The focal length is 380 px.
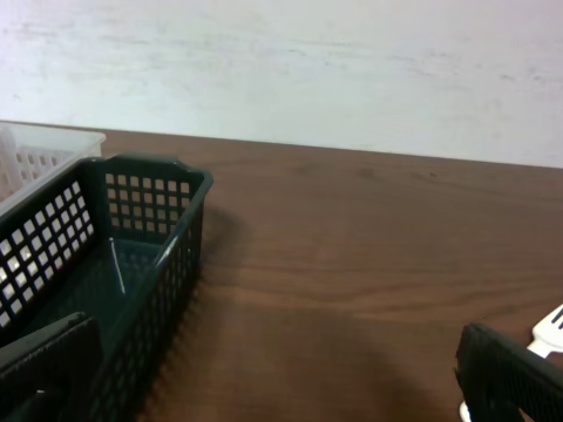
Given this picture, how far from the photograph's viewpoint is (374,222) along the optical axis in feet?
1.448

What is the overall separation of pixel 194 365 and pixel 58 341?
0.211m

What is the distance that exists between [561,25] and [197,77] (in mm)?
492

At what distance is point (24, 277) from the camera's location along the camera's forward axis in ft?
0.962

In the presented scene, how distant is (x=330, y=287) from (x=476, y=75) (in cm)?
39.1

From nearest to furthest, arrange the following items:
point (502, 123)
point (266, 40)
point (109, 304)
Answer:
point (109, 304), point (266, 40), point (502, 123)

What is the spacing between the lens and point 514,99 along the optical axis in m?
0.546

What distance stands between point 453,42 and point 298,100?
0.728 feet

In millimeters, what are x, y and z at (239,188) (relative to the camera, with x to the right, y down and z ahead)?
(-54, -29, 489)

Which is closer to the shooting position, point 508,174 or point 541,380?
point 541,380

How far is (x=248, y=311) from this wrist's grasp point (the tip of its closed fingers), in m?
0.231

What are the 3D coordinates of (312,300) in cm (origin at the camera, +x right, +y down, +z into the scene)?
(2.7, 7.8, 33.4)

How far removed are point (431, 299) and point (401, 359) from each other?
0.077 metres

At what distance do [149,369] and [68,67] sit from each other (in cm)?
50.3

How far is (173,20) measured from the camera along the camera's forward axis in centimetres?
51.7

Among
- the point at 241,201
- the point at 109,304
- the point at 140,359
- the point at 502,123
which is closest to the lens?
the point at 140,359

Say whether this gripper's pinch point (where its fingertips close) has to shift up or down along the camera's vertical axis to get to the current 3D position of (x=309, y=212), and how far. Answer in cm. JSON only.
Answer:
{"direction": "up", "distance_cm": 3.2}

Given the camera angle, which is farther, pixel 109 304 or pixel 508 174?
pixel 508 174

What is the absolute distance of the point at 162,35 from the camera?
1.738 feet

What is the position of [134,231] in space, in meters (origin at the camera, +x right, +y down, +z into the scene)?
(-0.146, 0.020, 0.374)

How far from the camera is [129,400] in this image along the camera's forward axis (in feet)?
0.767

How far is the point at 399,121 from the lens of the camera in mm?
577

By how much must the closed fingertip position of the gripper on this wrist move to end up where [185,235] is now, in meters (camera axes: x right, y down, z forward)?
(-0.070, -0.017, 0.187)

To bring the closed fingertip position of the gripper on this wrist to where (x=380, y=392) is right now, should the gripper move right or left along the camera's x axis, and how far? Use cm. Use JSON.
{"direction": "right", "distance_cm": 7.0}

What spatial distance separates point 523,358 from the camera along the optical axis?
73 mm

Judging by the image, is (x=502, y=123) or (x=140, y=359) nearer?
(x=140, y=359)

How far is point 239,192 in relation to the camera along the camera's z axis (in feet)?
1.575
